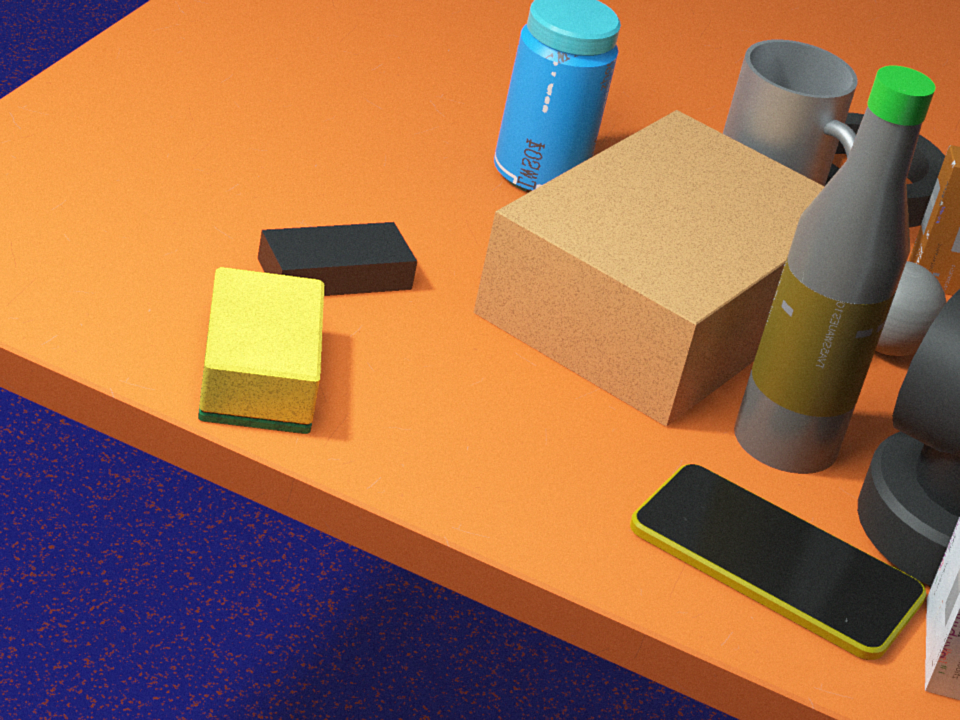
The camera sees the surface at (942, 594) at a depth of 1.10 m.
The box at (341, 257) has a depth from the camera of 1.26 m.
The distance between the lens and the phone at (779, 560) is 1.13 m.
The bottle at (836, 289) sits 1.14 m from the camera.
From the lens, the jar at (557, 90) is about 1.35 m away.
